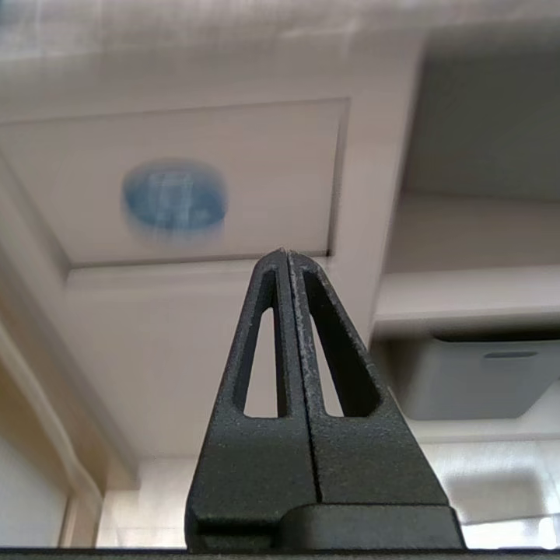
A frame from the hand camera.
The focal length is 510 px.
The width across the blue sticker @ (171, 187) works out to 100 mm.
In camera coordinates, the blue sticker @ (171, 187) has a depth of 489 mm.
